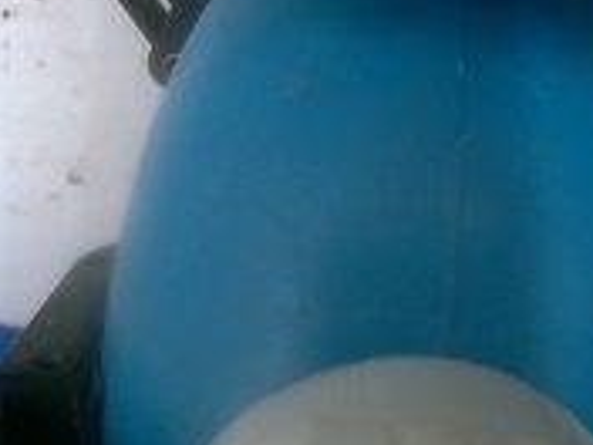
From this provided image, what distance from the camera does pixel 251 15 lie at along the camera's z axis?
0.249ft

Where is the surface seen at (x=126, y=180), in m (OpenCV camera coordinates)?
(-0.078, -0.019, 0.333)

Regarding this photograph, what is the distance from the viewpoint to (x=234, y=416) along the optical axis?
0.219 ft

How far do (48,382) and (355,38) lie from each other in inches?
1.78

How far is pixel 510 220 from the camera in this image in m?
0.066

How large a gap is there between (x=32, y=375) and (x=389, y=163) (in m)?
0.041

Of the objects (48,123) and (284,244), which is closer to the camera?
(284,244)

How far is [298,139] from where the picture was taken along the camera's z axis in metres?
0.068

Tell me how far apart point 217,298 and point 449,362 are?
0.072 ft

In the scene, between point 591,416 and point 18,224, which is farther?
point 18,224

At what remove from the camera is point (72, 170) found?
0.334 metres

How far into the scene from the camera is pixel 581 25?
7.3cm

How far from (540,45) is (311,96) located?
0.88 inches

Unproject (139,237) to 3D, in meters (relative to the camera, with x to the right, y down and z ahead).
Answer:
(-0.016, 0.002, 0.076)

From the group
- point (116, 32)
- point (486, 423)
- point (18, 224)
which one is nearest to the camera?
point (486, 423)

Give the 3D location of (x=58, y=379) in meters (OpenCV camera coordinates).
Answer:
(-0.024, 0.016, 0.072)

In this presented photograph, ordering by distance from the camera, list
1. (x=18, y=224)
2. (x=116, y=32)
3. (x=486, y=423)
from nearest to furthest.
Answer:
(x=486, y=423) < (x=116, y=32) < (x=18, y=224)

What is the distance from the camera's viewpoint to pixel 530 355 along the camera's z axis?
66 mm

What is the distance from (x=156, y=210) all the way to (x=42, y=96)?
0.901 feet

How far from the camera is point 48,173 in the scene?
33.5 cm

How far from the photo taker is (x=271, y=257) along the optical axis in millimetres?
67

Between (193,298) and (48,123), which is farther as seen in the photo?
(48,123)
